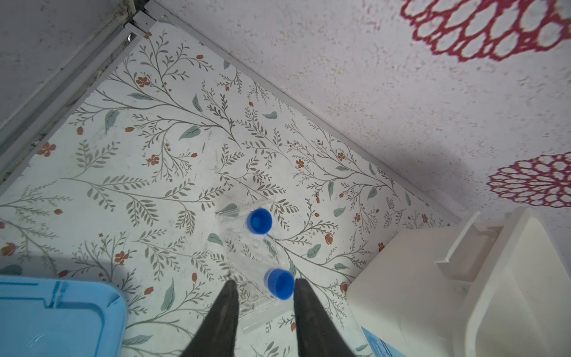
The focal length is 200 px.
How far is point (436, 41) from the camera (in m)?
0.24
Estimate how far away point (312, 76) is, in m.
0.34
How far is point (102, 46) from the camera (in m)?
0.30
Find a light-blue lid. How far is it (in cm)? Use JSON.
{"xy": [62, 317], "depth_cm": 19.9}
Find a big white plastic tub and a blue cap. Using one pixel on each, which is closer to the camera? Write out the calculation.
Big white plastic tub: pixel (462, 290), depth ~ 19.5 cm
Blue cap: pixel (258, 221), depth ~ 13.1 cm
Depths: 13.1 < 19.5
Answer: blue cap
